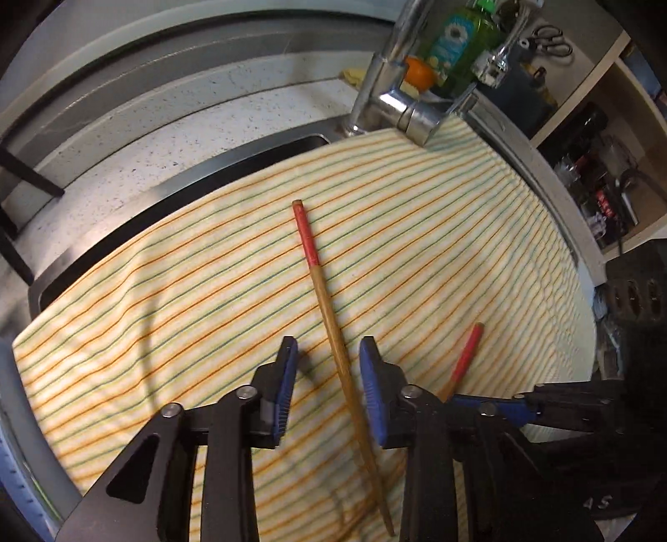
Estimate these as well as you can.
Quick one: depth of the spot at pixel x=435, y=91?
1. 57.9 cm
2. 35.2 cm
2. 35.2 cm

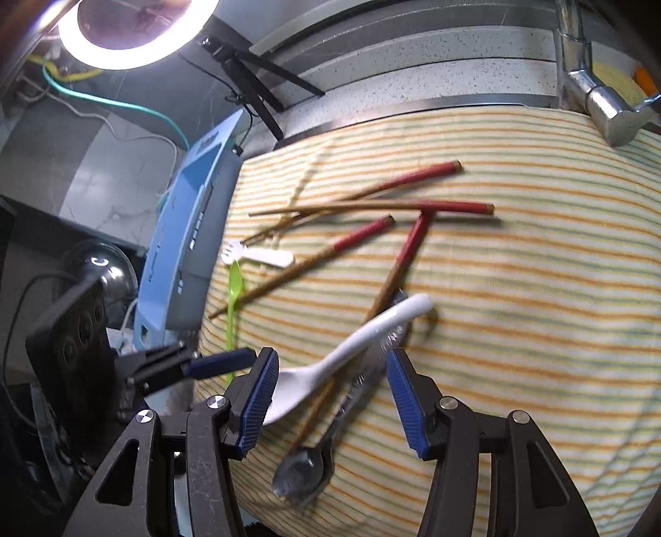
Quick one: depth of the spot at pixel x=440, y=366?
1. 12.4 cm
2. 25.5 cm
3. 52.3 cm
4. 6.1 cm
1. 12.4 cm

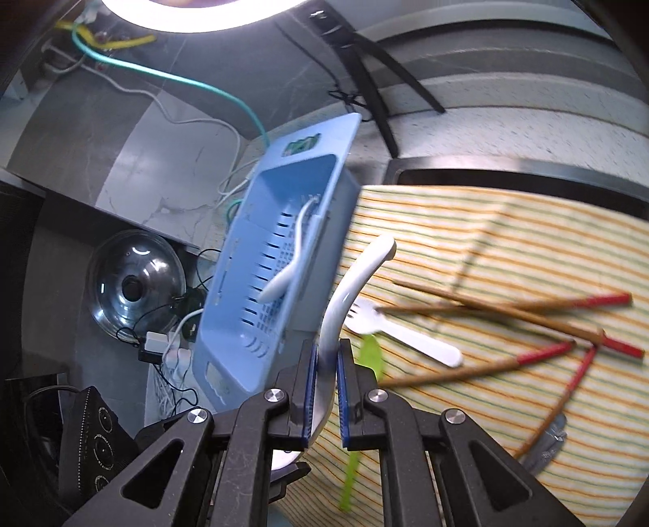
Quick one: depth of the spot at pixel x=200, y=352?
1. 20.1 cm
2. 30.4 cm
2. 30.4 cm

